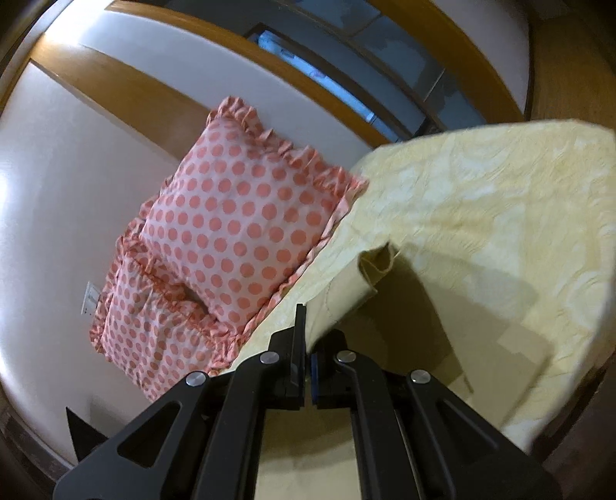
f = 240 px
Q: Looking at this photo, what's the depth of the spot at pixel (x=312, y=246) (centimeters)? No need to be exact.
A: 44
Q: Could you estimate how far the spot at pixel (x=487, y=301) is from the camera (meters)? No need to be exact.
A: 0.11
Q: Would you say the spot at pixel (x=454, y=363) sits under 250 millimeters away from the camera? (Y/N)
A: Y
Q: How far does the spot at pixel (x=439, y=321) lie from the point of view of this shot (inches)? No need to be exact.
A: 6
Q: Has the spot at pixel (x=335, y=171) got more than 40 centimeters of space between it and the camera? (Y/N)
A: Y
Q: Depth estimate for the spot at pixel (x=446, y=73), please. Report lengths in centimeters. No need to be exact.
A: 97
